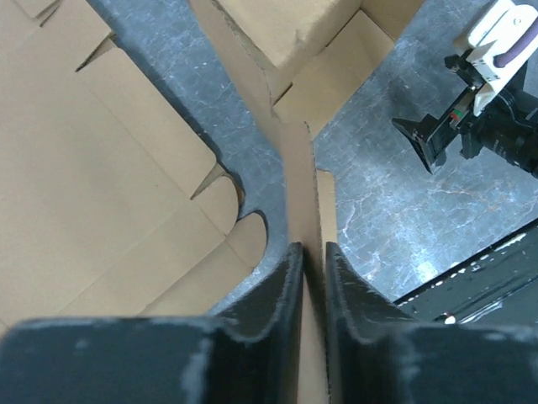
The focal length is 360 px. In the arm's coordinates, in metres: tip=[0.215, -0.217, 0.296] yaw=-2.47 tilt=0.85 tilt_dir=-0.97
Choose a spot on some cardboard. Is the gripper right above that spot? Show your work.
Cardboard: pixel (86, 231)
Going straight down, the gripper lands at: (297, 210)
Offset right in the image ≈ -0.238 m
Offset up in the image ≈ -0.019 m
Image right, in the arm's axes = (cos(yaw), sin(yaw)) = (cos(-2.47), sin(-2.47)) = (-0.783, -0.622)
Image up, in the arm's axes = (-sin(yaw), cos(yaw)) = (0.622, -0.783)
Move = offset right × image right + offset up × image up = -0.238 × (-0.783, -0.622) + (-0.019) × (0.622, -0.783) = (0.175, 0.163) m
Target = tip + move = (0.215, -0.217) + (0.175, 0.163) = (0.390, -0.054) m
Length of the move = √(0.175² + 0.163²) = 0.239 m
Lined up (within 0.02 m)? 0.239 ≥ 0.02, so no
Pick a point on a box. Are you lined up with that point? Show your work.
Box: pixel (271, 39)
Going straight down, the gripper lands at: (297, 210)
Offset right in the image ≈ -0.016 m
Offset up in the image ≈ 0.081 m
Image right, in the arm's axes = (cos(yaw), sin(yaw)) = (cos(-2.47), sin(-2.47)) = (-0.783, -0.622)
Image up, in the arm's axes = (-sin(yaw), cos(yaw)) = (0.622, -0.783)
Move = offset right × image right + offset up × image up = -0.016 × (-0.783, -0.622) + 0.081 × (0.622, -0.783) = (0.063, -0.053) m
Target = tip + move = (0.215, -0.217) + (0.063, -0.053) = (0.278, -0.270) m
Length of the move = √(0.063² + (-0.053)²) = 0.082 m
Lined up (within 0.02 m)? 0.082 ≥ 0.02, so no
